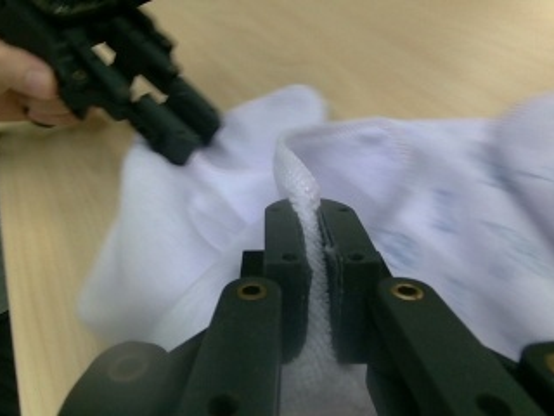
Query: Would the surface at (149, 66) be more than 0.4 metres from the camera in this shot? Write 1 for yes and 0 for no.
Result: 0
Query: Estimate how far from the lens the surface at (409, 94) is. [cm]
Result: 26.5 centimetres.
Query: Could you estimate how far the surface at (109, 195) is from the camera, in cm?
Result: 25.2 centimetres.
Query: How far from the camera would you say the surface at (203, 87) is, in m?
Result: 0.309 metres.
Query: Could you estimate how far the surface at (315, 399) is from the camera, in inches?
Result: 3.4 inches.
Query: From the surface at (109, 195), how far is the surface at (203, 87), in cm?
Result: 11.9 centimetres.
